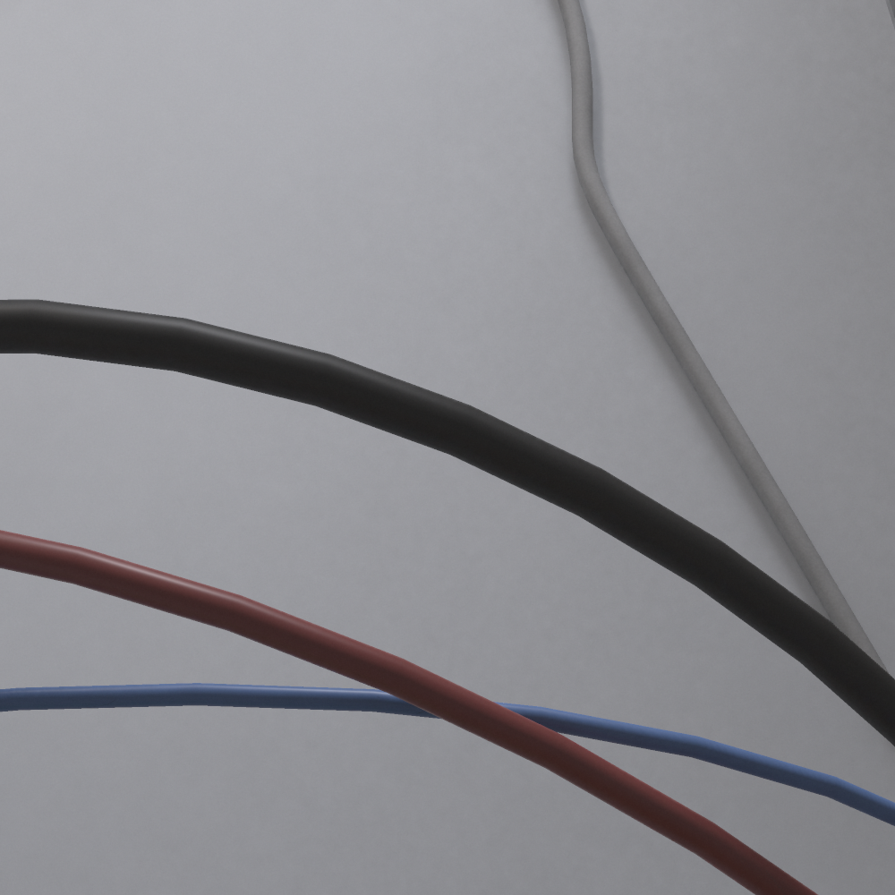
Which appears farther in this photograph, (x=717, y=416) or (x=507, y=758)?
(x=717, y=416)

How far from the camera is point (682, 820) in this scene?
1.208 feet

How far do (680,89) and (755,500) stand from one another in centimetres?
14.5

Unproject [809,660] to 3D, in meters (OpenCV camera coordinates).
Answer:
(0.064, 0.038, 0.399)

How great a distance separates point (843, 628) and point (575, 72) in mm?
200

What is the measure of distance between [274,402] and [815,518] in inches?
6.43

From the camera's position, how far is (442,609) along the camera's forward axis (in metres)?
0.64

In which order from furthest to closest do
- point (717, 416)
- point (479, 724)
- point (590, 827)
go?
point (717, 416)
point (590, 827)
point (479, 724)

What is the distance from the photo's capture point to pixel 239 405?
0.67m

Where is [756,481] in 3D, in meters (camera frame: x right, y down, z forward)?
(0.090, 0.010, 0.657)

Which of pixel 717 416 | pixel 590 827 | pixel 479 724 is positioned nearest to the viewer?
pixel 479 724

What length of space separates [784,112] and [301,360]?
1.230ft

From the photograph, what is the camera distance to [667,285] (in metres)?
0.69

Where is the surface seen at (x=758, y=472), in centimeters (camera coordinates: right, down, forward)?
(9.1, 0.7, 65.7)

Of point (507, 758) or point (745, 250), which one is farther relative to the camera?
point (745, 250)

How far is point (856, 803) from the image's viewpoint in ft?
1.25

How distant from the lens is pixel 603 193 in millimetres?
696

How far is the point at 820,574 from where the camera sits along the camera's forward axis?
2.114 feet

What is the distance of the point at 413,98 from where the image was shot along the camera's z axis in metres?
0.72

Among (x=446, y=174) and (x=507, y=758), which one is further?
(x=446, y=174)

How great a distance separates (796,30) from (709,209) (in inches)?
2.96

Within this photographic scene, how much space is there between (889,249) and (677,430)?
3.67 inches

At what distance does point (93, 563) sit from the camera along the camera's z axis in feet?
1.17
